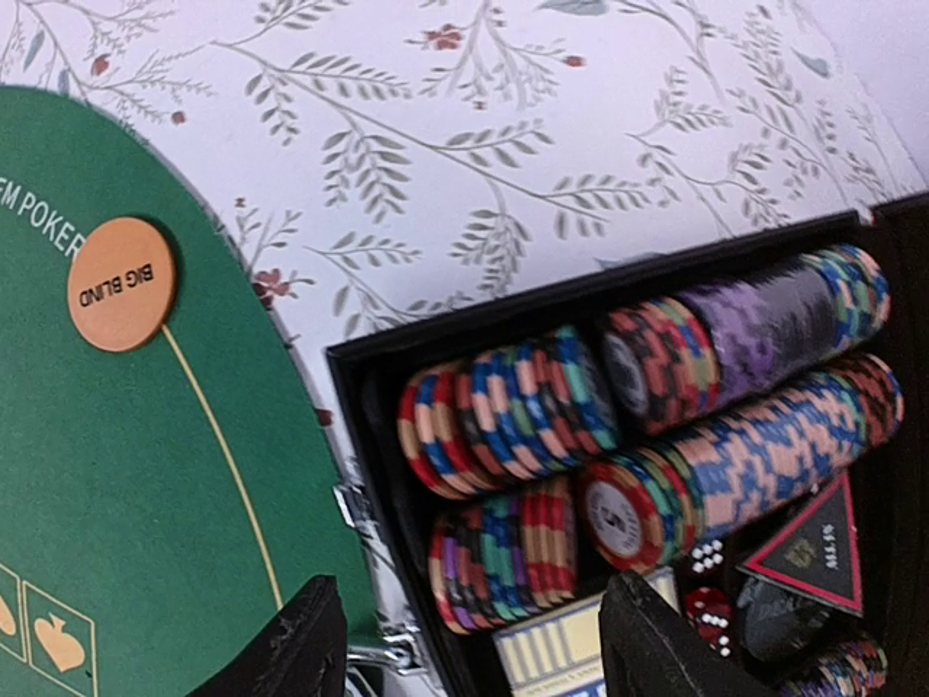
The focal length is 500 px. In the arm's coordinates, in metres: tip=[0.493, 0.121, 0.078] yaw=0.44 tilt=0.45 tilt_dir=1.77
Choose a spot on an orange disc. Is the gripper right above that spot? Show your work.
Orange disc: at (124, 276)
Where the gripper would land: (458, 536)
Error right in the picture ≈ -0.114 m
Error up in the picture ≈ 0.079 m
Picture right, in the arm's axes = (cos(yaw), sin(yaw)) = (cos(0.44), sin(0.44)) = (0.905, 0.426)
Picture up, in the arm's axes = (-sin(yaw), cos(yaw)) = (-0.426, 0.905)
Move = error right × picture right + error up × picture up = -0.114 × (0.905, 0.426) + 0.079 × (-0.426, 0.905) = (-0.137, 0.023) m
New position = tip + move = (0.493, 0.121) + (-0.137, 0.023) = (0.356, 0.144) m
Length of the move = √((-0.137)² + 0.023²) = 0.139 m
Lined up (within 0.02 m)? 0.139 ≥ 0.02, so no
